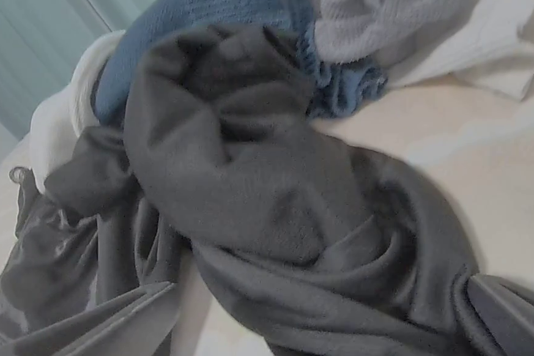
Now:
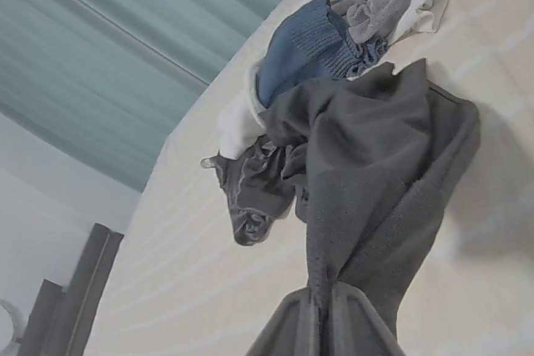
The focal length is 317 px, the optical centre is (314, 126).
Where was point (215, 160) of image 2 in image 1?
[24, 177]
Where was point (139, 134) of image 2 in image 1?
[38, 82]
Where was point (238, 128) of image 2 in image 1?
[46, 145]
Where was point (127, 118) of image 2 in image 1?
[30, 58]
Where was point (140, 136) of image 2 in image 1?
[38, 83]
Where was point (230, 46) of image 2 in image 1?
hidden
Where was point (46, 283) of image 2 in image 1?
out of view
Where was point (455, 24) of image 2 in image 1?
out of view
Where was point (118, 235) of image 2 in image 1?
out of view
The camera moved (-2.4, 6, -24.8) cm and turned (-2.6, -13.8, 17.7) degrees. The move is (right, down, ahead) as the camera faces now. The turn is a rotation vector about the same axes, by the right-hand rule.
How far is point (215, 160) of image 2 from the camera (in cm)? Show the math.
Match in image 1: (24, 177)
Lens distortion: too large to triangulate
Estimated depth ~ 58.4 cm
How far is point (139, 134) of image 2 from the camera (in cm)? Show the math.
Match in image 1: (38, 82)
Lens distortion: too large to triangulate
Estimated depth ~ 234.9 cm
